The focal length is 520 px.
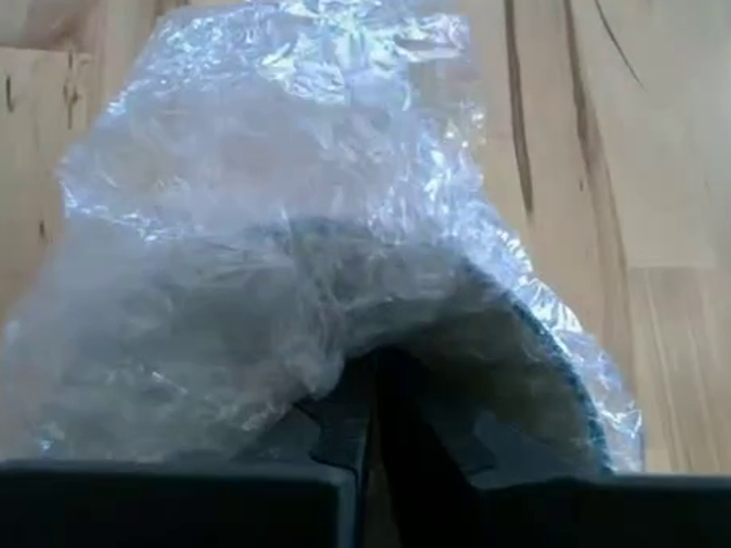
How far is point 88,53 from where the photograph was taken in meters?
0.165

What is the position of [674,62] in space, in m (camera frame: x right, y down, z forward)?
(0.128, -0.088, 0.225)

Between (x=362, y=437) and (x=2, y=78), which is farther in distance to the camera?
(x=2, y=78)

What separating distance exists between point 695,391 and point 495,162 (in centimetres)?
10.9

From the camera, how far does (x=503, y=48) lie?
0.206 meters

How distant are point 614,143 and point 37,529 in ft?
0.728

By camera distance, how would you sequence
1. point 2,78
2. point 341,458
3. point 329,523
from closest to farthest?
point 329,523 → point 341,458 → point 2,78

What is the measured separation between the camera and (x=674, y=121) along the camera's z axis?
0.218 m

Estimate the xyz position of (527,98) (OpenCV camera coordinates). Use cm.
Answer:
(6.2, -6.7, 20.3)

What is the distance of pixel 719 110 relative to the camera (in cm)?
22.5

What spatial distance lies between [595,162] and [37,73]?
20.1cm

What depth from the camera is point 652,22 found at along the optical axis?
0.228m

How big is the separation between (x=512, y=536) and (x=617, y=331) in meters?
0.162

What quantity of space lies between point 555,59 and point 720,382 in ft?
0.447

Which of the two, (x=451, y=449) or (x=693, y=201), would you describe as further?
(x=693, y=201)

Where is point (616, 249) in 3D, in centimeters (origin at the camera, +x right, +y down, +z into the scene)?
(9.2, -0.9, 19.7)

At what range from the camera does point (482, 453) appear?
0.063 metres

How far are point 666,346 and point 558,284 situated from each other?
46mm

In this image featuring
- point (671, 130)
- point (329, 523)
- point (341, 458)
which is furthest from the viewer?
point (671, 130)

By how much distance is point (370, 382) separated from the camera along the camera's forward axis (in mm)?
85

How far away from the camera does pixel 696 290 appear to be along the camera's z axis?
201 millimetres

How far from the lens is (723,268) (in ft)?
0.677

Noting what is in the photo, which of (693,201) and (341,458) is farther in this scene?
(693,201)
